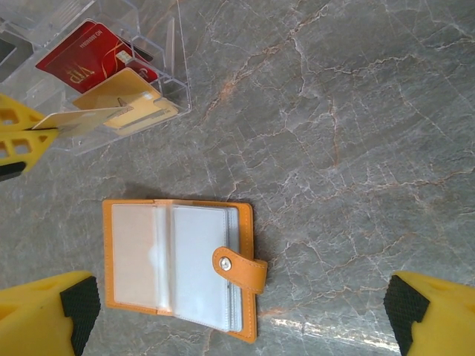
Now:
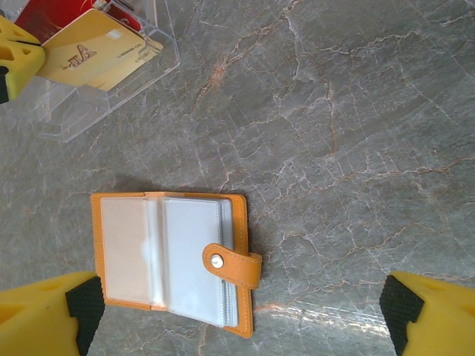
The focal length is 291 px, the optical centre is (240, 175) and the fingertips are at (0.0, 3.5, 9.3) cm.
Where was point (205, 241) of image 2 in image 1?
[213, 246]
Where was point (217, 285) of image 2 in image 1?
[222, 289]
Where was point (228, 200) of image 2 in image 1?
[235, 208]
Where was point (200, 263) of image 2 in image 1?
[208, 266]
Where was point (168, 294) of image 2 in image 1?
[174, 299]
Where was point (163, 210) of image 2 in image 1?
[172, 217]
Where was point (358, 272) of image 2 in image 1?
[359, 279]
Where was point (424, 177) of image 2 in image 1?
[421, 189]
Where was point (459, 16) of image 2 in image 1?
[451, 42]
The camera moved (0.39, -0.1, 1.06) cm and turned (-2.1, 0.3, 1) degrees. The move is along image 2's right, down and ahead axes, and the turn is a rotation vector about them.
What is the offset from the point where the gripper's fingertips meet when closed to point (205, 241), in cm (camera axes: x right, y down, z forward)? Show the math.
Match in image 1: (213, 246)
Lens distortion: small
Without the rotation = (213, 246) rotated by (2.1, -0.3, -1) degrees = (213, 235)
Disparity in x = 213 - 205 = 8 px, too small to triangulate
Depth by eye ~ 21.2 cm
Right of the camera = (x - centre x) * depth / focal length = (205 - 240) * 21.2 / 291 = -2.5 cm
Down from the camera = (y - centre y) * depth / focal length = (241 - 175) * 21.2 / 291 = 4.8 cm
Offset = (right, down, depth) - fingertips = (-2.5, 4.8, 21.2) - (0.0, 3.5, 9.3) = (-2.5, 1.3, 11.9) cm
Between the fingers? no
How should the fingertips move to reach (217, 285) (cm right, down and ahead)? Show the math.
Match in image 1: (222, 289)
Lens distortion: small
Without the rotation = (222, 289) rotated by (2.1, -0.3, -1) degrees = (223, 277)
Disparity in y = 277 - 285 = -8 px, too small to triangulate
Depth by eye ~ 21.1 cm
Right of the camera = (x - centre x) * depth / focal length = (217 - 240) * 21.1 / 291 = -1.7 cm
Down from the camera = (y - centre y) * depth / focal length = (285 - 175) * 21.1 / 291 = 8.0 cm
Offset = (right, down, depth) - fingertips = (-1.7, 8.0, 21.1) - (0.0, 3.5, 9.3) = (-1.7, 4.5, 11.8) cm
Between the fingers? no
